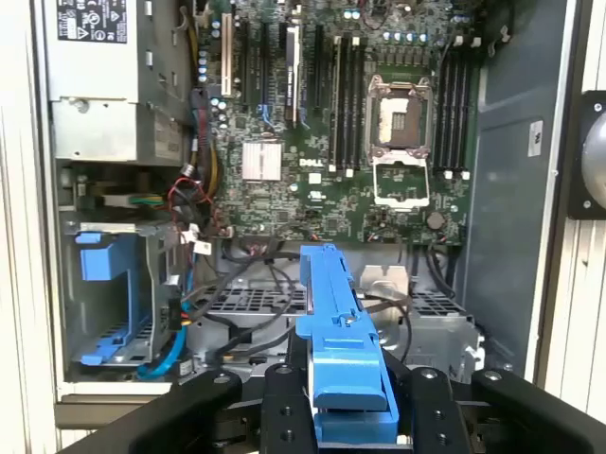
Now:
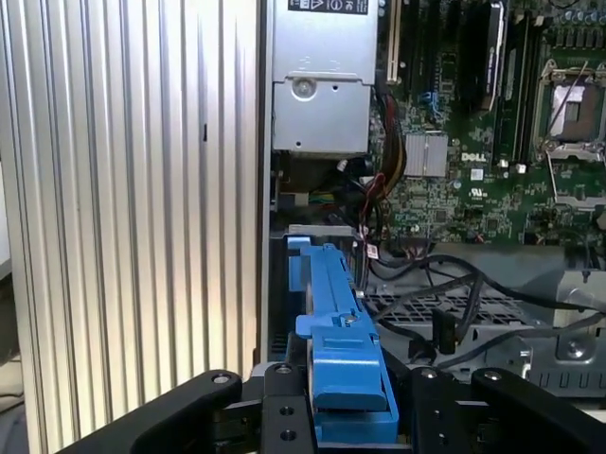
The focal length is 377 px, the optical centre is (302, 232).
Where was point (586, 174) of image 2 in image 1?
[417, 178]
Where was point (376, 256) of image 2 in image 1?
[208, 252]
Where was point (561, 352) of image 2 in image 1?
hidden
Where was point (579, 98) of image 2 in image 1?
[404, 109]
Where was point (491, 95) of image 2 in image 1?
[292, 107]
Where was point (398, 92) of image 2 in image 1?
[238, 104]
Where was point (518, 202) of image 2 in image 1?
[355, 204]
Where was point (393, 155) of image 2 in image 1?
[209, 162]
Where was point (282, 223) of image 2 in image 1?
[79, 222]
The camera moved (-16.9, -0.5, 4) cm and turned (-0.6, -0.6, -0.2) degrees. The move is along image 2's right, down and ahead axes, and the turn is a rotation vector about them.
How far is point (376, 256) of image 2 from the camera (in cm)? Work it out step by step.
Match in image 1: (208, 252)
Lens distortion: small
With the camera's turn undone = (208, 252) rotated by (0.6, 0.6, 0.2) degrees = (212, 248)
Parallax in x = 212 − 376 = -164 px
Pixels from centre = 212 − 302 = -90 px
Depth = (focal length × move right − pixels from centre × move ahead) / parallax = (377 × (-16.9) − (-90) × 4) / (-164) = (-6371.3 − (-360)) / (-164) = -6011.3 / (-164) = 36.7 cm
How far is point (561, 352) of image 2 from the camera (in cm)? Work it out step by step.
Match in image 1: hidden, so can't triangulate
Depth by eye ≈ 34.3 cm
